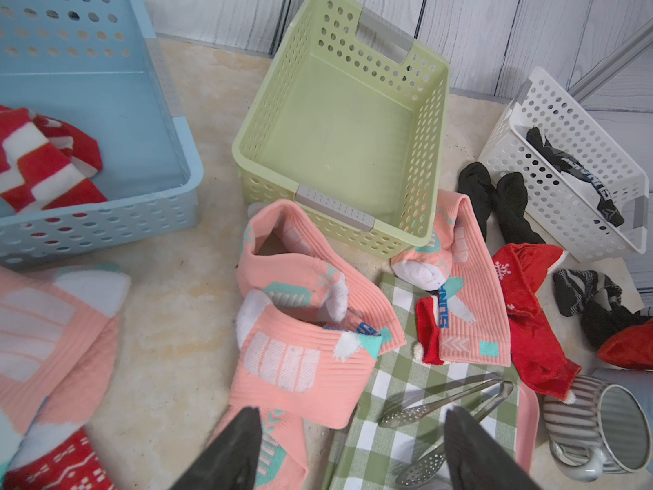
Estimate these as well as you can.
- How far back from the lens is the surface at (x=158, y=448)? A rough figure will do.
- about 9 in
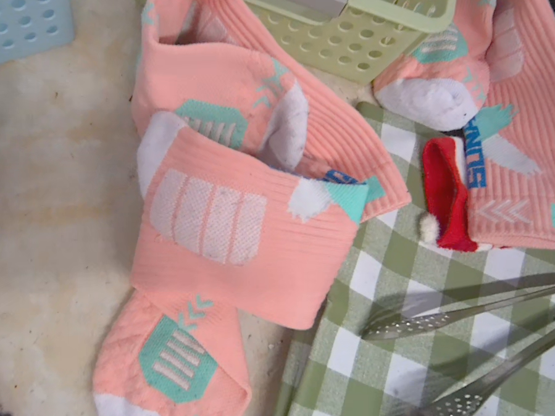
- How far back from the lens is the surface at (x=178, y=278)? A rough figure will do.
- about 9 in
